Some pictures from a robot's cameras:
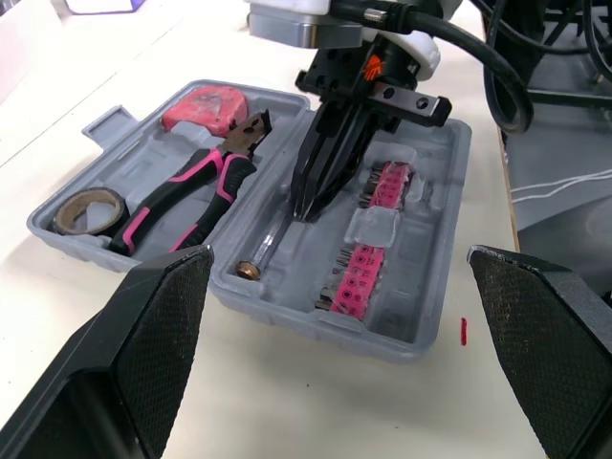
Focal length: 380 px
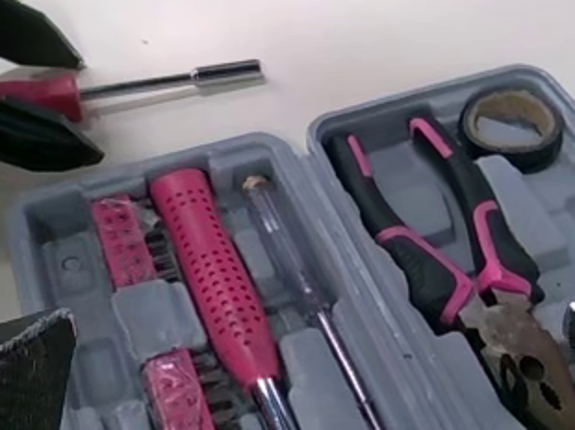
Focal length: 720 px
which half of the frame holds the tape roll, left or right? right
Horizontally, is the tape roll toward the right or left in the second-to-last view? left
